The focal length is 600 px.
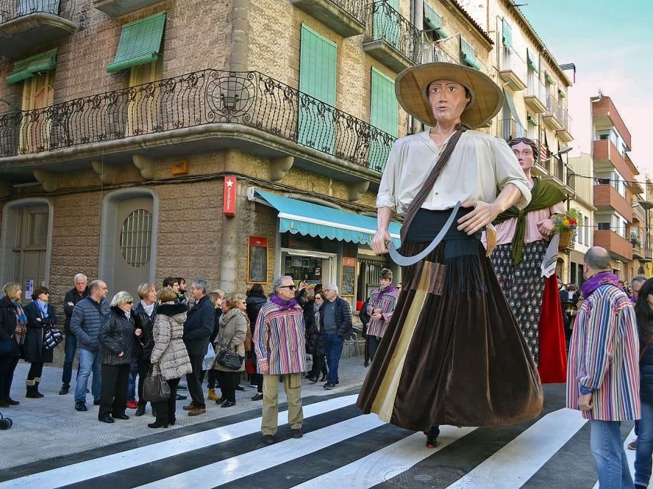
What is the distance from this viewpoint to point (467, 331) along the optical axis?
14.7 feet

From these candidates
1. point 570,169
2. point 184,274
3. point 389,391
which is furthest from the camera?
point 570,169

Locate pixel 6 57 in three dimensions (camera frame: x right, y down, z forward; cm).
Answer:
(-824, -481, 1519)

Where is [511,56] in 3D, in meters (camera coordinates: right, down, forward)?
(7.38, -7.53, 23.88)

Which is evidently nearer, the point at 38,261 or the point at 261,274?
the point at 261,274

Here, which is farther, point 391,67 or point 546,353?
point 391,67

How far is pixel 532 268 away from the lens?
18.6 ft

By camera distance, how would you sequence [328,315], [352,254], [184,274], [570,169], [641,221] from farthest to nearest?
1. [641,221]
2. [570,169]
3. [352,254]
4. [184,274]
5. [328,315]

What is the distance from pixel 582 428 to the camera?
6039mm

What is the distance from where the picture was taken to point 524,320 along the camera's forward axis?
5587mm

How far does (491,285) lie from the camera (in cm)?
469

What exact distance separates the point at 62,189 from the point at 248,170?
5.25 metres

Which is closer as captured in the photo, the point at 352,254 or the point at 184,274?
the point at 184,274

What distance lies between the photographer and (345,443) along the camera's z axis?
5.53m

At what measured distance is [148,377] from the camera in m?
6.45

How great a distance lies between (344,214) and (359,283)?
2.76 m

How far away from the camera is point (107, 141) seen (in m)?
11.7

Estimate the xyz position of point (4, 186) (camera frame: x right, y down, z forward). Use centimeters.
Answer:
(-815, -146, 1493)

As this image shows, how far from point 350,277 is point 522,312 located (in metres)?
8.90

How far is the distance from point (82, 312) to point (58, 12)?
9447mm

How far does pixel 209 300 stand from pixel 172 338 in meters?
1.02

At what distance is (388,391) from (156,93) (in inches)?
365

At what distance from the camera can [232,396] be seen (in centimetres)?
786
